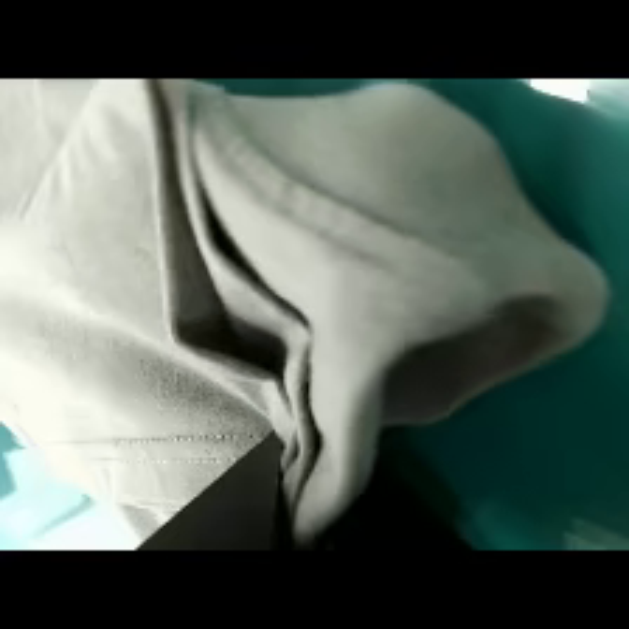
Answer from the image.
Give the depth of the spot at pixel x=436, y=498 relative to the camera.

0.114 meters.

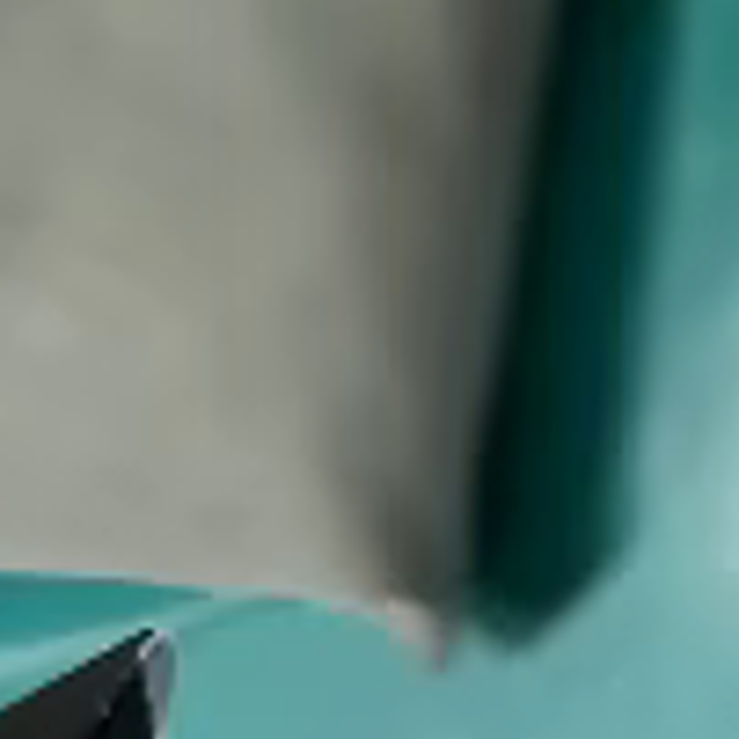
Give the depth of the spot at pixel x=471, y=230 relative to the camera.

0.240 meters.

